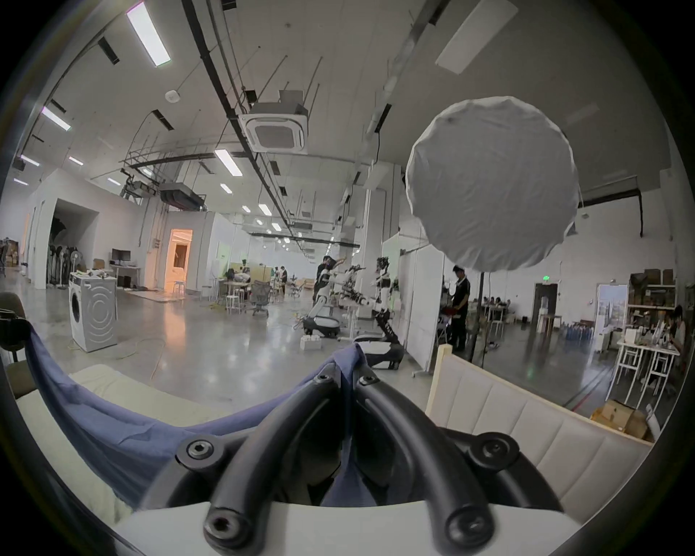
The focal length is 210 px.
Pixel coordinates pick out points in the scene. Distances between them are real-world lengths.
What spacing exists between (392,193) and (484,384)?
20.869ft

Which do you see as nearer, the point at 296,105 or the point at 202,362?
the point at 202,362

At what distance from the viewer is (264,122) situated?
2.271 metres

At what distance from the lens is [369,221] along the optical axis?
19.679 feet

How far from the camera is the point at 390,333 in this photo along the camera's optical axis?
2.730 meters

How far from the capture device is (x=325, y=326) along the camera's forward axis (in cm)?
376.2

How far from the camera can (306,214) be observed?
7.581m

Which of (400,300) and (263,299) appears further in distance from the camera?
(263,299)

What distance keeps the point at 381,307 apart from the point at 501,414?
2115 mm

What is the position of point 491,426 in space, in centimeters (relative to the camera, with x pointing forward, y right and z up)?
(47.6, 50.3, -52.0)

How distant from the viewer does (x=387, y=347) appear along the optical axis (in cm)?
259.4

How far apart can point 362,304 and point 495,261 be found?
1870mm

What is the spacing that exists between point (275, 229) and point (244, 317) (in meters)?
3.739

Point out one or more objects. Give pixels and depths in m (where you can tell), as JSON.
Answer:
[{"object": "padded cream headboard", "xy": [525, 415]}, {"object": "round white diffuser", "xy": [491, 184], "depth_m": 0.648}, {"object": "shirt", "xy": [124, 426]}]

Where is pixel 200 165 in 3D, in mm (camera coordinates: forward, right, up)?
(5363, -5272, 4016)

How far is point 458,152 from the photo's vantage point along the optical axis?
2.083 feet

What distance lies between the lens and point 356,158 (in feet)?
19.353
